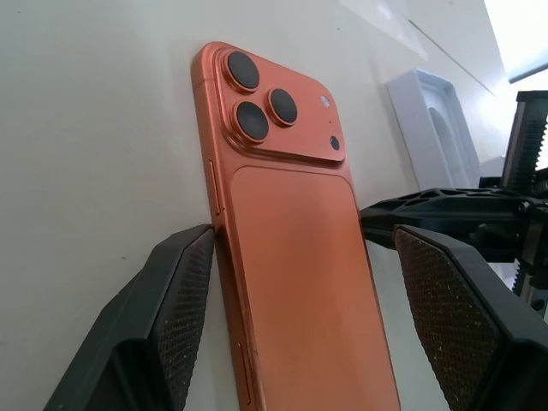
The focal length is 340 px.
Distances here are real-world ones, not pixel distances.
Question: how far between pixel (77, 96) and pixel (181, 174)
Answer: 0.035 m

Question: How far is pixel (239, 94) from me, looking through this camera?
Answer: 0.118 m

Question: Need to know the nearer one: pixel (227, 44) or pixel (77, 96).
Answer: pixel (77, 96)

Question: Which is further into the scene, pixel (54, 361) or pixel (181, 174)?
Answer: pixel (181, 174)

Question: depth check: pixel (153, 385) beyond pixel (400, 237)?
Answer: no

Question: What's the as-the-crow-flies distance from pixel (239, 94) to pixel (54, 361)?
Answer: 0.093 m

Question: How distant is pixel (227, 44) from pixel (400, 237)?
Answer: 0.089 m

